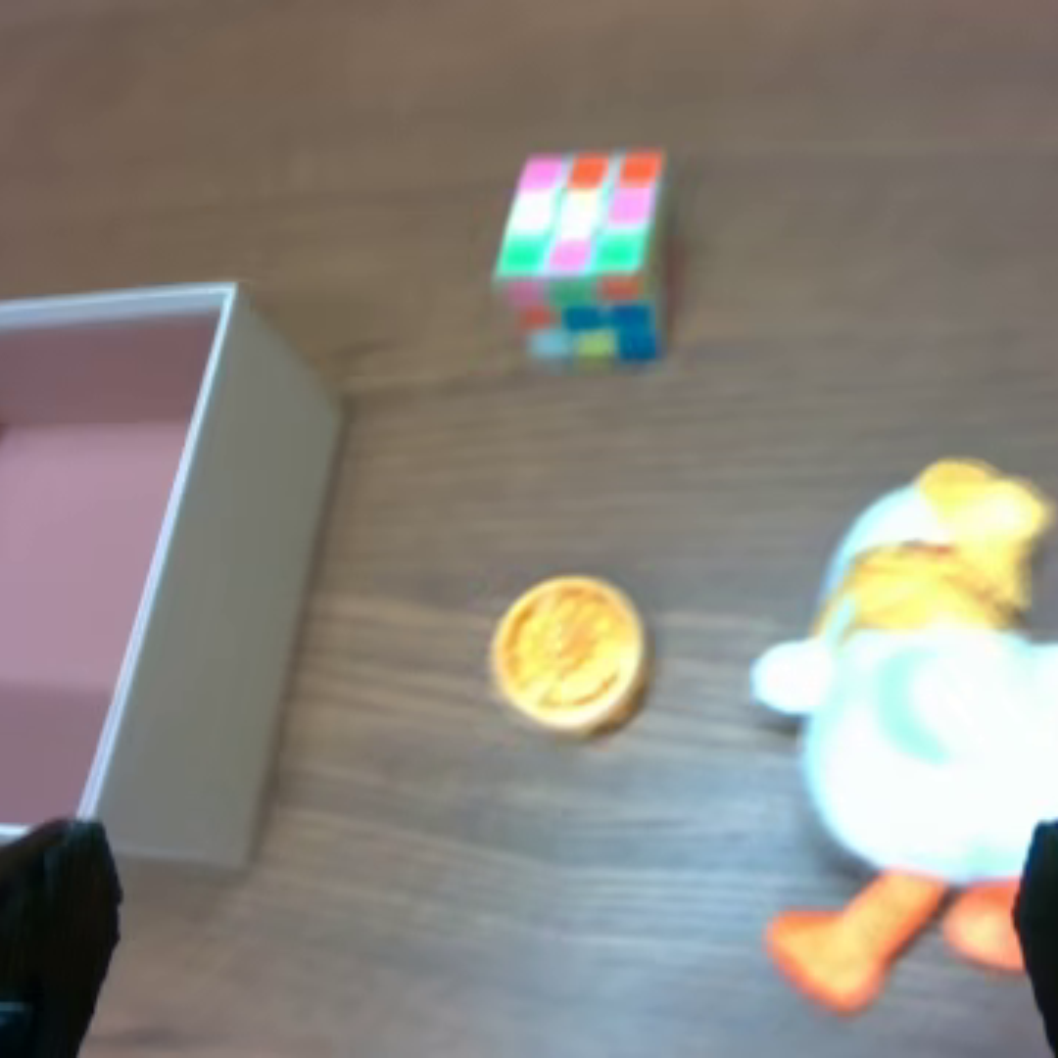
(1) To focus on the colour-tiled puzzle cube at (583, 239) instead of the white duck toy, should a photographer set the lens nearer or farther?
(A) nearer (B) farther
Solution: B
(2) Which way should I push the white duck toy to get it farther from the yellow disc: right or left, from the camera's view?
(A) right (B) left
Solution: A
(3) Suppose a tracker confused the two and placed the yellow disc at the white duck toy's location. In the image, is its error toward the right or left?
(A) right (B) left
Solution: A
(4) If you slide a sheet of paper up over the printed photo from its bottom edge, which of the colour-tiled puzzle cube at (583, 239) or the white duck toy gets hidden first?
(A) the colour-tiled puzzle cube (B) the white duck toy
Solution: B
